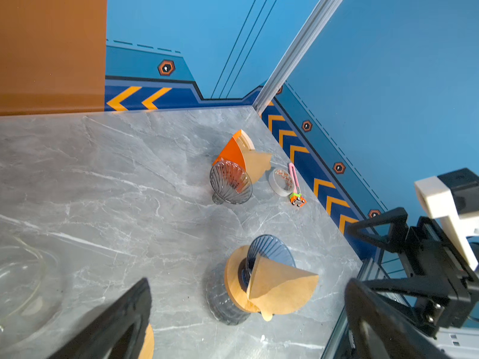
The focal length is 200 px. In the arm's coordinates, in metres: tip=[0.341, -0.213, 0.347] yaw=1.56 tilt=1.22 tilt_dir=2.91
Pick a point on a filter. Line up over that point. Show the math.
Filter: at (279, 286)
Going straight down, the gripper lands at: (138, 337)
Error right in the picture ≈ 0.131 m
Error up in the picture ≈ 0.043 m
Picture right, in the arm's axes = (cos(yaw), sin(yaw)) = (cos(1.56), sin(1.56)) = (0.011, 1.000)
Picture up, in the arm's axes = (-sin(yaw), cos(yaw)) = (-1.000, 0.011)
Move = error right × picture right + error up × picture up = 0.131 × (0.011, 1.000) + 0.043 × (-1.000, 0.011) = (-0.042, 0.131) m
New position = tip + move = (0.341, -0.213) + (-0.042, 0.131) = (0.299, -0.082) m
Distance to move = √((-0.042)² + 0.131²) = 0.138 m
Lined up before moving (within 0.02 m)? 0.138 ≥ 0.02, so no
